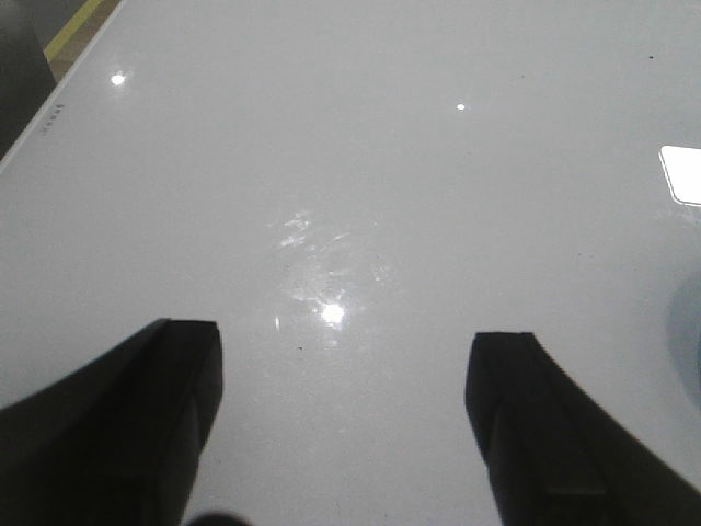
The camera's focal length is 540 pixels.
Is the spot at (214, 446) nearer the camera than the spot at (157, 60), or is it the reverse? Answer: the spot at (214, 446)
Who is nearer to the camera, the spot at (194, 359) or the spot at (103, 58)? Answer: the spot at (194, 359)
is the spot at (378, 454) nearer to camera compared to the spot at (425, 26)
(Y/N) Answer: Y
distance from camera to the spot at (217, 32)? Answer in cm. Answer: 61.3 cm
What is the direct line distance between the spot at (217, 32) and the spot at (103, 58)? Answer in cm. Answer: 12.5 cm
